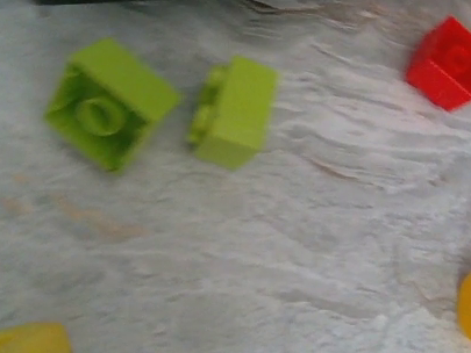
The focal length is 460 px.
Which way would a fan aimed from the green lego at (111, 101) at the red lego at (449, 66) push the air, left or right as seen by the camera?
right
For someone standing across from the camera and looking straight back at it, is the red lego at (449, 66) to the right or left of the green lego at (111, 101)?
left
